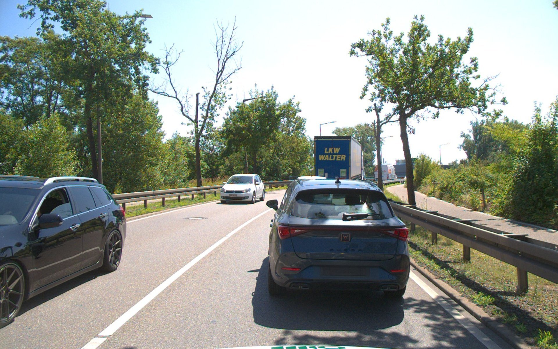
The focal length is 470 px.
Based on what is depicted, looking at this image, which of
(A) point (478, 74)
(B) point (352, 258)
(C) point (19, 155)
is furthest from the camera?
(C) point (19, 155)

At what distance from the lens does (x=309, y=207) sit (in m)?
5.19

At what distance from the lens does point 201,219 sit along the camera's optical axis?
51.7 feet

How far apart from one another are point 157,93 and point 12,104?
70.4 ft

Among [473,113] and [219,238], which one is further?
[473,113]

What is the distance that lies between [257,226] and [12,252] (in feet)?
30.6

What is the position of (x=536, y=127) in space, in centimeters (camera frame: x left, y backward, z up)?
(-718, -1332, 120)

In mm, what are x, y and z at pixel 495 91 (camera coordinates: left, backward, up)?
(-6807, -15090, 2449)

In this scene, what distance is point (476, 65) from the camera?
15.9 metres

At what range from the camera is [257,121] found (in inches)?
1491

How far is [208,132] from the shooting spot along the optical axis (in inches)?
1114

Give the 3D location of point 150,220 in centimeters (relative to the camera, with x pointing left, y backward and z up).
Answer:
(432, -1523, -151)

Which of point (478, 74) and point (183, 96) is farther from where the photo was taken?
point (183, 96)

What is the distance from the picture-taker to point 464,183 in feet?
72.6

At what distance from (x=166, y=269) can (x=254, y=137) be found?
103 ft

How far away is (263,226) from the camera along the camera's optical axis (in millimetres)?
13968

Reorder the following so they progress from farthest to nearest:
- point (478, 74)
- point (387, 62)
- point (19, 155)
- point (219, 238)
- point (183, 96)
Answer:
point (19, 155) > point (183, 96) > point (478, 74) > point (387, 62) > point (219, 238)

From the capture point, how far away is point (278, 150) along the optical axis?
183ft

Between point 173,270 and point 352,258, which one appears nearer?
point 352,258

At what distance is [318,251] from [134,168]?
87.5 ft

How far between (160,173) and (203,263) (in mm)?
25353

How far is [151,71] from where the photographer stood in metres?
17.9

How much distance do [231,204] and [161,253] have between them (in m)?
14.5
